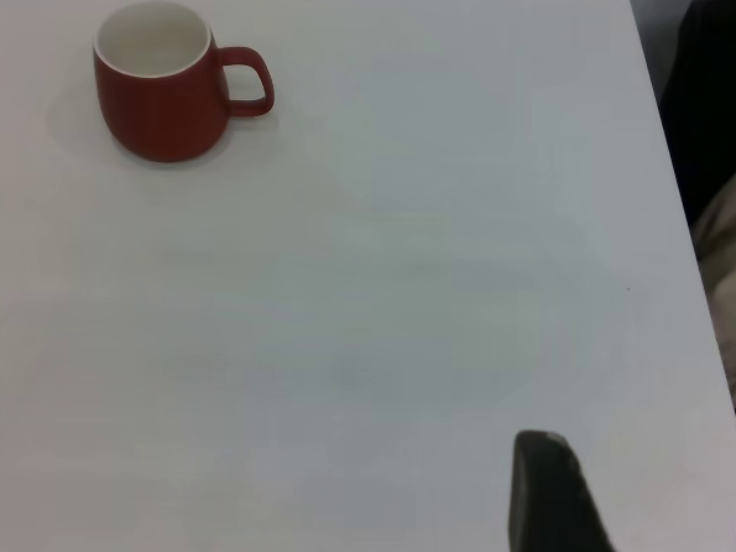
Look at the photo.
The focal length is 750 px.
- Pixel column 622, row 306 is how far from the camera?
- 51.6 cm
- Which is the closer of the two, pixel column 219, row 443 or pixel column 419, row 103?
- pixel column 219, row 443
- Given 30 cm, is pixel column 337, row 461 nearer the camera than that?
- no
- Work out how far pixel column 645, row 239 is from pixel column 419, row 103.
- 20.0 cm
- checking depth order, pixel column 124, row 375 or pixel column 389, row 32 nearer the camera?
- pixel column 124, row 375
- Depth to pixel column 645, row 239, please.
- 54.7 cm
